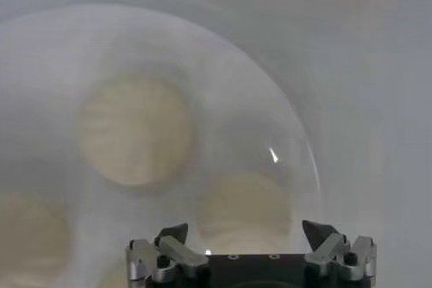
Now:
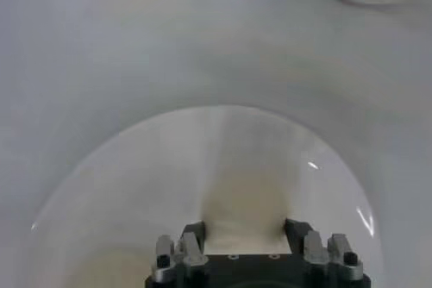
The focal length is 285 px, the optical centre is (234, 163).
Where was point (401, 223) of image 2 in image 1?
[336, 138]
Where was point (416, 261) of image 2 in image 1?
[358, 177]
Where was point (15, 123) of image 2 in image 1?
out of view
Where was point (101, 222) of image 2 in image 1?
out of view
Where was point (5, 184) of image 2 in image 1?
out of view
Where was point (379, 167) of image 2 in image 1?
[303, 79]
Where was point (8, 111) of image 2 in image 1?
out of view
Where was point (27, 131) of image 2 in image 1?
out of view
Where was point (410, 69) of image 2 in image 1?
out of view
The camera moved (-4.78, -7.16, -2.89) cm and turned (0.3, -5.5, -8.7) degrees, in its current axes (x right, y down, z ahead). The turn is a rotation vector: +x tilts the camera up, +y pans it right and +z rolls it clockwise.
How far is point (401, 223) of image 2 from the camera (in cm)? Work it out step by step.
Match in image 1: (336, 138)
Lens distortion: small
Corrected for the turn = (336, 138) rotated by (-0.3, 5.5, 8.7) degrees = (371, 157)
Parallax in y = 157 - 223 = -66 px
Pixels from centre = 157 - 163 = -6 px
Depth = (focal length * move down - pixels from centre * move ahead) / parallax = (285 * (-7.16) - (-6) * (-2.89)) / (-66) = (-2040.6 - 17.34) / (-66) = -2057.94 / (-66) = 31.2 cm
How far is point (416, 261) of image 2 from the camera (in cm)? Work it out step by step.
Match in image 1: (358, 177)
Lens distortion: small
Corrected for the turn = (358, 177) rotated by (-0.3, 5.5, 8.7) degrees = (388, 201)
Parallax in y = 201 - 261 = -60 px
Pixels from centre = 201 - 163 = 38 px
Depth = (focal length * move down - pixels from centre * move ahead) / parallax = (285 * (-7.16) - 38 * (-2.89)) / (-60) = (-2040.6 - (-109.82)) / (-60) = -1930.78 / (-60) = 32.2 cm
